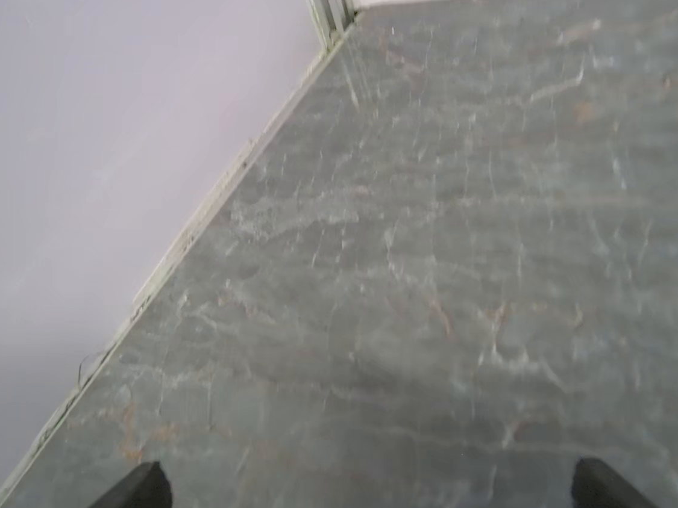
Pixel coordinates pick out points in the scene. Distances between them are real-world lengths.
Query: Tell me the distance between pixel (638, 49) and pixel (59, 464). Answer in a sentence.
Result: It's about 414 millimetres.
Query: Depth of pixel (418, 32) from the viewer? Answer in a sentence.
Result: I'd say 366 millimetres.
Query: Ranking pixel (198, 324) and pixel (449, 70) by distance from the camera, which comes out farther? Answer in a sentence.
Result: It's pixel (449, 70).
Query: I want to know how far pixel (59, 464) is from the camera. Tell me briefly.
Result: About 215 millimetres.
Query: whether pixel (171, 336) is farther from the viewer than pixel (370, 373)
Answer yes or no.
Result: Yes.
